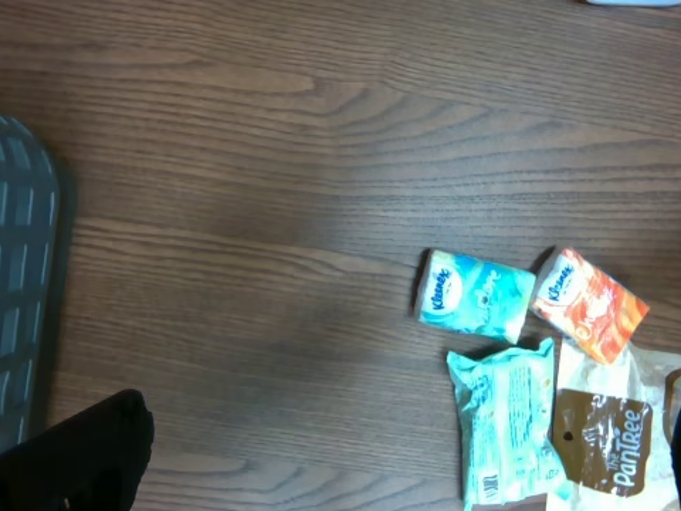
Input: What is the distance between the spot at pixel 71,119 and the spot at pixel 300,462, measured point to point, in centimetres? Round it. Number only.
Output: 30
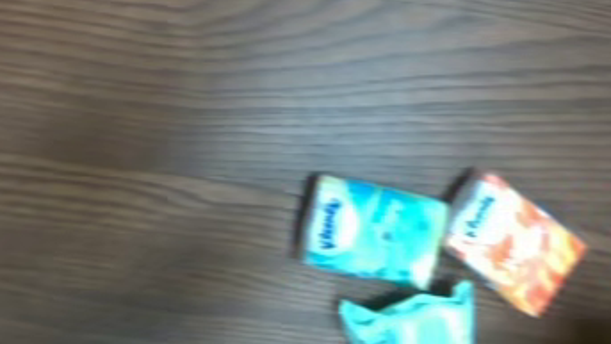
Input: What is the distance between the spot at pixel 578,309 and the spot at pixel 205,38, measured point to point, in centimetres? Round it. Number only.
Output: 29
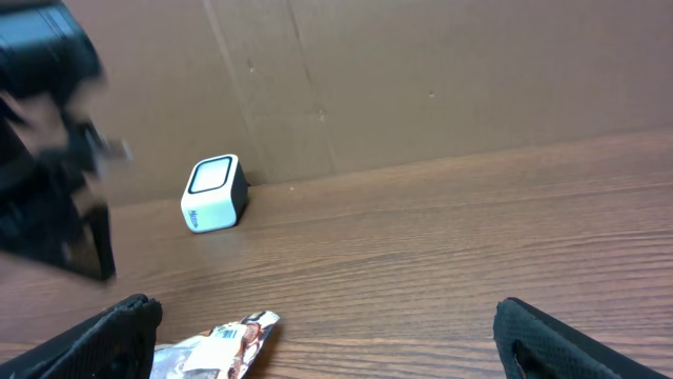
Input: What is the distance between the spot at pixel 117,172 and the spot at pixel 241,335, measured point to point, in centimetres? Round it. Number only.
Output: 67
